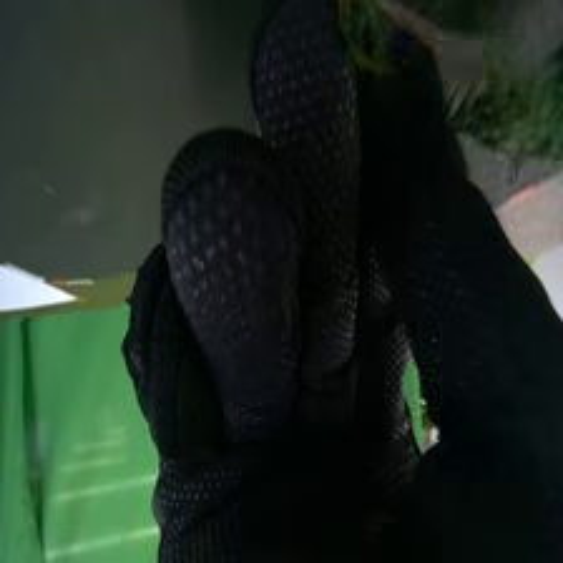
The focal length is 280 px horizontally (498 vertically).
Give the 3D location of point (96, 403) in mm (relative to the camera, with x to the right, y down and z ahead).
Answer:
(-764, 284, 1147)

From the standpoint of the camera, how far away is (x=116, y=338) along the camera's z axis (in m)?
1.18

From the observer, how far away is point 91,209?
0.612 ft

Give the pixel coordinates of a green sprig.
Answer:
[365, 31]

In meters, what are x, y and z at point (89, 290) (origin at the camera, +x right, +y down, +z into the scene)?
(-0.220, 0.007, 0.318)

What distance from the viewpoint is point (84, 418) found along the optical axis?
1134mm

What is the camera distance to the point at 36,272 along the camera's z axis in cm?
25.8

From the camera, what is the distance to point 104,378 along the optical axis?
3.806ft

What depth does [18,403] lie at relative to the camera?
1.10 metres

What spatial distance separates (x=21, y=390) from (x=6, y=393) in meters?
0.05

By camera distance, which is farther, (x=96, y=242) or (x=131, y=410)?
(x=131, y=410)

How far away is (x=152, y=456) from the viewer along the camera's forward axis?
1167mm

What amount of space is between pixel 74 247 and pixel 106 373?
111.8 cm

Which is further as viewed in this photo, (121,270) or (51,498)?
(51,498)

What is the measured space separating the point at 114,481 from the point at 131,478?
6.6 centimetres

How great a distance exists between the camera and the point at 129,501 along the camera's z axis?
1.14 metres

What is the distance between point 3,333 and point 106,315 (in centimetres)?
36.8
